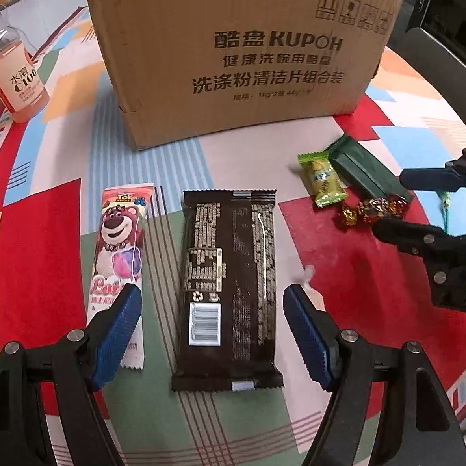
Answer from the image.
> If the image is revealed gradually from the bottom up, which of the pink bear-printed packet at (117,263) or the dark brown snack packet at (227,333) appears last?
the pink bear-printed packet
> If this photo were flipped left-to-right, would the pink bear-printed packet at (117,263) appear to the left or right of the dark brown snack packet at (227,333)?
right
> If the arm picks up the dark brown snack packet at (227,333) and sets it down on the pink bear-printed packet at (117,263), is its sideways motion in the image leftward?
yes
